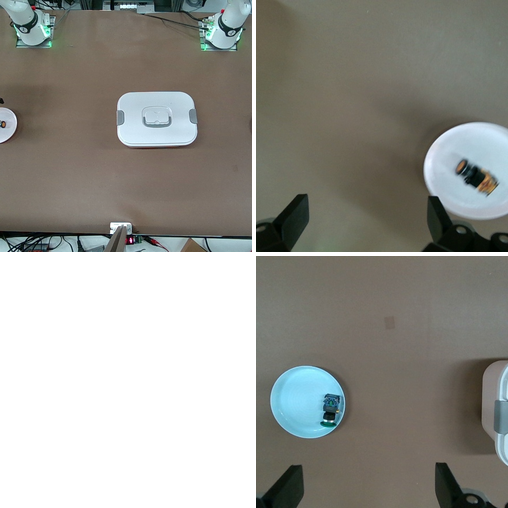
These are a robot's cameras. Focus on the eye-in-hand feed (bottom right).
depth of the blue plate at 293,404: 57.3 centimetres
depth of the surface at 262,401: 57.4 centimetres
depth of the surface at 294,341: 55.0 centimetres
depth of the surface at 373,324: 54.3 centimetres
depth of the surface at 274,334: 54.8 centimetres
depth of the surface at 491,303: 53.4 centimetres
